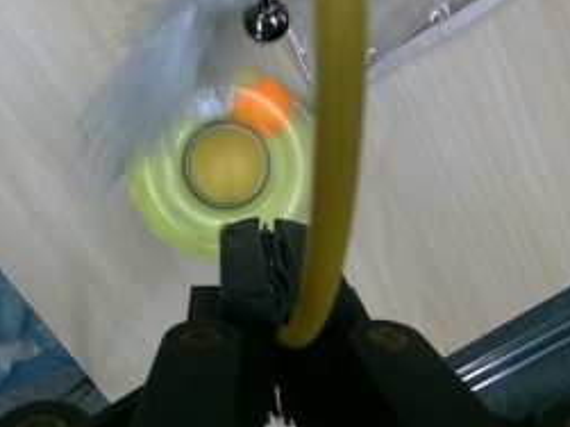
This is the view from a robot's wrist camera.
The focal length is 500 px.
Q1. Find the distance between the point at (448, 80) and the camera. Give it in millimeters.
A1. 358 mm from the camera.

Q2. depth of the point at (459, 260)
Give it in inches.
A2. I'd say 15.7 in.

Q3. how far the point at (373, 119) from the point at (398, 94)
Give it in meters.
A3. I'd say 0.023 m.

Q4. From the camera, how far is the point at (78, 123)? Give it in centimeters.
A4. I'd say 31.3 cm.

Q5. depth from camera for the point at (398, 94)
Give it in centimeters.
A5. Approximately 35.3 cm.

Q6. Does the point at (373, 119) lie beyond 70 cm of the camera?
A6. nope

